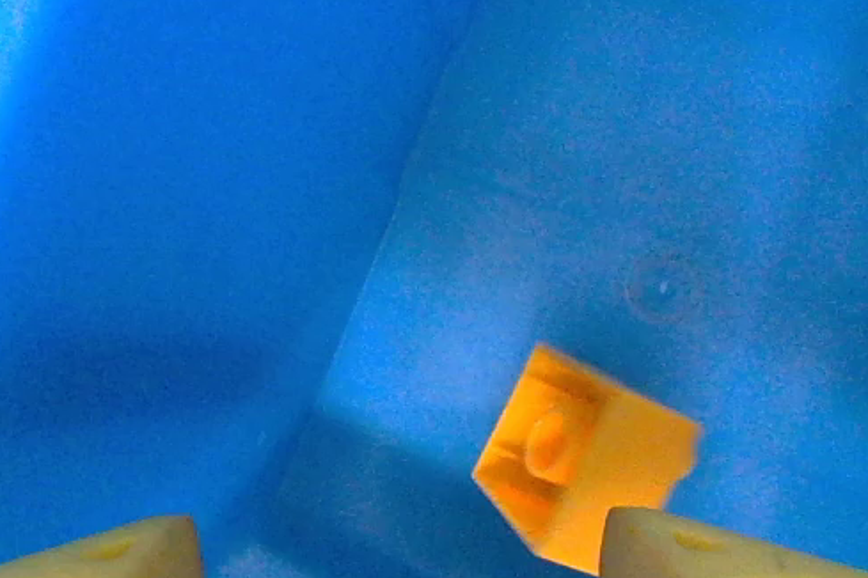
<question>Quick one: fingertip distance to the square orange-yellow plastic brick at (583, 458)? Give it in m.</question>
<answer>0.048 metres</answer>
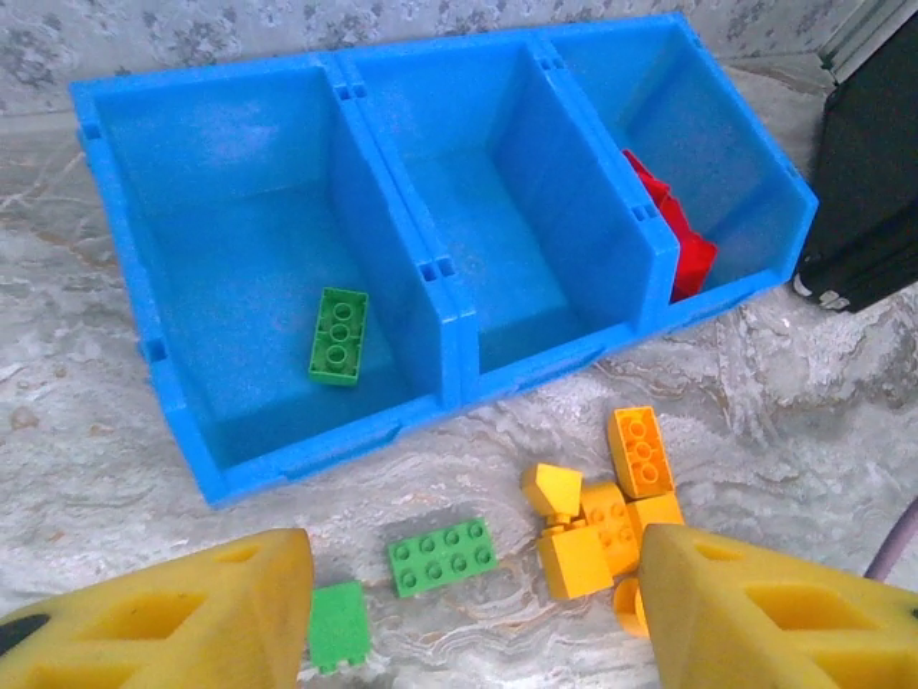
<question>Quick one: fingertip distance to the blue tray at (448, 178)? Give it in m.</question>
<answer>0.427 metres</answer>
